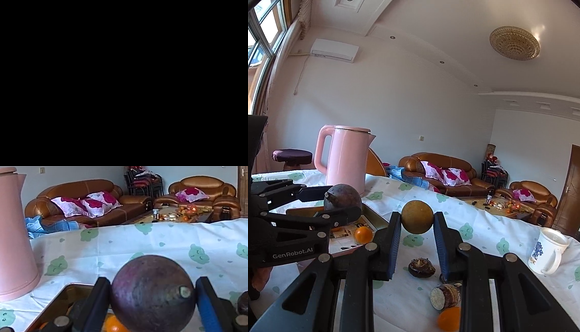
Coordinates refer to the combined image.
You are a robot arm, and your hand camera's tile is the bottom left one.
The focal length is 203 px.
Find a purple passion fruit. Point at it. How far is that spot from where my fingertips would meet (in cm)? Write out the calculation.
Where the fingertips would meet: at (152, 282), depth ≈ 13.1 cm
Purple passion fruit: at (153, 296), depth ≈ 9.5 cm
Forward = object depth − fingertip depth = 9.5 − 13.1 = -3.6 cm
Right of the fingertips ≈ 0.1 cm
Down from the fingertips ≈ -0.2 cm
Total distance = √(forward² + right² + down²) = √((-3.6)² + 0.1² + (-0.2)²) = 3.6 cm
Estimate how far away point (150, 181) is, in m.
4.12
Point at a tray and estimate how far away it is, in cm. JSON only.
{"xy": [52, 312], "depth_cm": 22.1}
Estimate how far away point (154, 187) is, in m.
4.26
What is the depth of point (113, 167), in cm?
423.5
